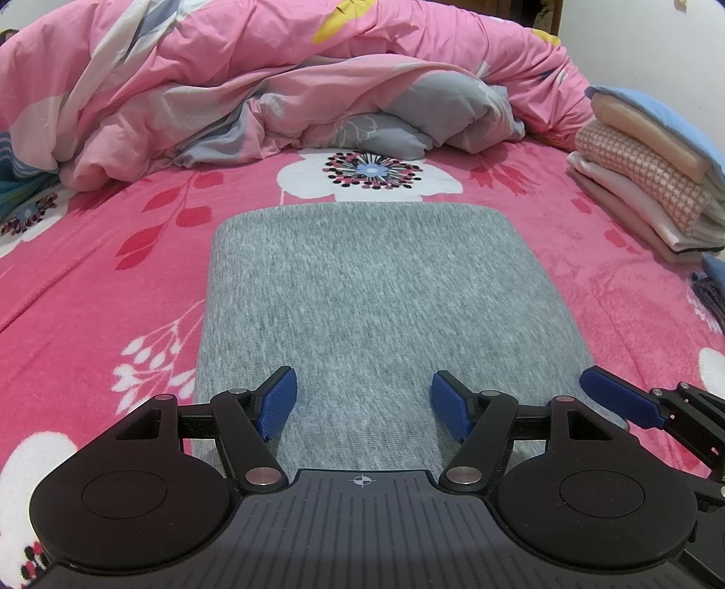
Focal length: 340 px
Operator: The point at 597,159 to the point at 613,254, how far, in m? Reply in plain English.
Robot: The point at 597,159 and the point at 613,254 sit about 0.227 m from each other.
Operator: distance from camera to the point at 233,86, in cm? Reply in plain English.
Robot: Looking through the camera, the point at 233,86 is about 38.9 cm away.
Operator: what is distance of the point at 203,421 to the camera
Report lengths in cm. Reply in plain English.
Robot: The point at 203,421 appears at a camera distance of 8.8 cm.
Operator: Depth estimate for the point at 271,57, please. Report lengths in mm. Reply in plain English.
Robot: In this image, the depth of the point at 271,57 is roughly 393 mm.
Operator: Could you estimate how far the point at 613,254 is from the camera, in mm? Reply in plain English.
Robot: Seen from the camera, the point at 613,254 lies at a depth of 349 mm.
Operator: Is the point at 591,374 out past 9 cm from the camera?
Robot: yes
